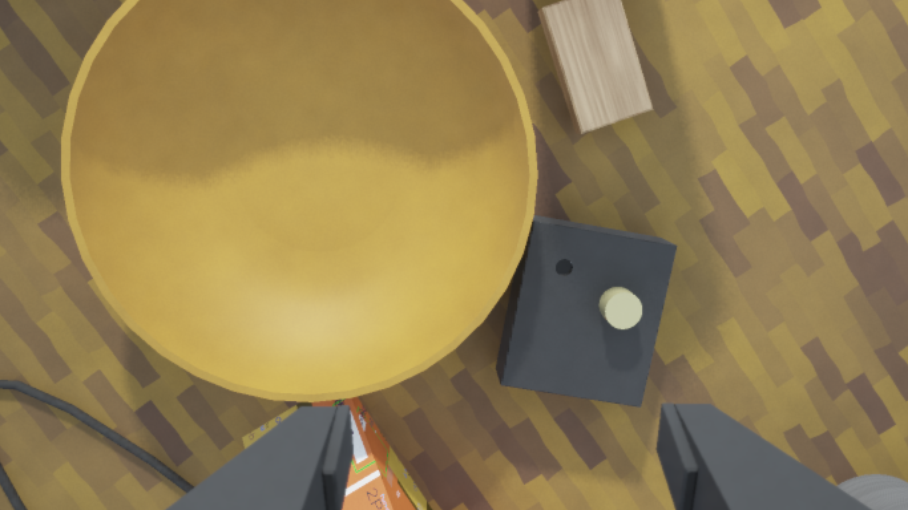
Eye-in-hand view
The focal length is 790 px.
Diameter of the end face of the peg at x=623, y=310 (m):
0.015 m
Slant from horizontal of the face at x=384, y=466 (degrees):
89°
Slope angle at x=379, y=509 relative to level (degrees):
48°
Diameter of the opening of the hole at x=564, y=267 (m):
0.007 m
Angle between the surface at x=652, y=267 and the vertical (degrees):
90°
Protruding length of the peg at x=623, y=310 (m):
0.010 m
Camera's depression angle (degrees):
80°
